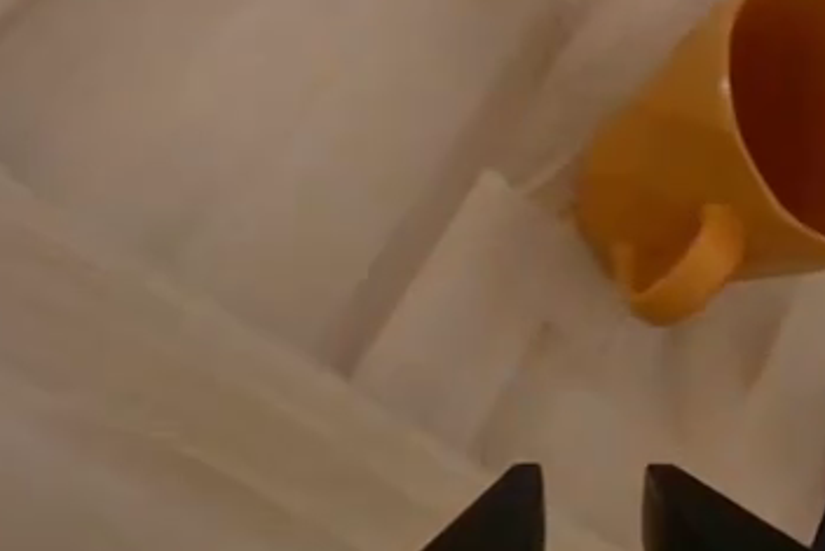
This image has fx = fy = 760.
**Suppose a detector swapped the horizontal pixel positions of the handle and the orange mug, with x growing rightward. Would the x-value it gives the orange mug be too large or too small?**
too small

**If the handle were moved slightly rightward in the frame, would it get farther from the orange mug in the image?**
no

